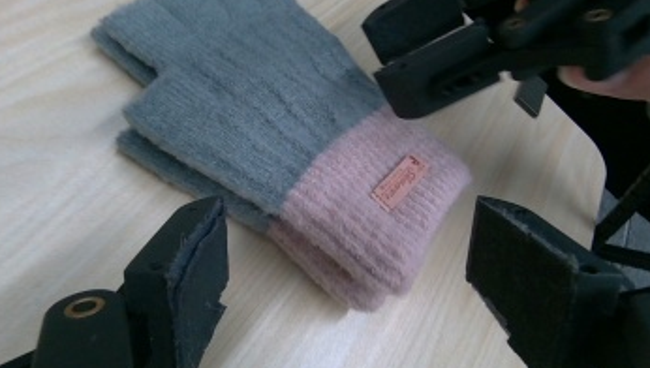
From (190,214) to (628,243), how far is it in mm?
1800

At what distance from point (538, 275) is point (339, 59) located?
153 mm

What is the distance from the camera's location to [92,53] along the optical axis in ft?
0.53

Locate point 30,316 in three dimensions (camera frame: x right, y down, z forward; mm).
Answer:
(-89, 40, 118)

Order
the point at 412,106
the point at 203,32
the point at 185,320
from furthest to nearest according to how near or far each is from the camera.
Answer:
the point at 203,32 → the point at 412,106 → the point at 185,320

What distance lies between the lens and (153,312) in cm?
6.8

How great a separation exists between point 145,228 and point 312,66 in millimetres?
107

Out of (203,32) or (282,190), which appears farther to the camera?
(203,32)

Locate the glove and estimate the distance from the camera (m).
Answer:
[292,151], 0.165 m

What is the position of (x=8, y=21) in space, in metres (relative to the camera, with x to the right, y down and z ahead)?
(-0.121, -0.062, 0.153)

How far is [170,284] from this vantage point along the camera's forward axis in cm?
6.8

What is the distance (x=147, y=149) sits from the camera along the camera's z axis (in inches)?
5.90

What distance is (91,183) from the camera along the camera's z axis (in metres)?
0.14

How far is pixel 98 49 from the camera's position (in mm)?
164

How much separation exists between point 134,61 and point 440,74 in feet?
0.39

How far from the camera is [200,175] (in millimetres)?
153

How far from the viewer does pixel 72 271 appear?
12.8cm

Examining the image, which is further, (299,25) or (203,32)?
(299,25)
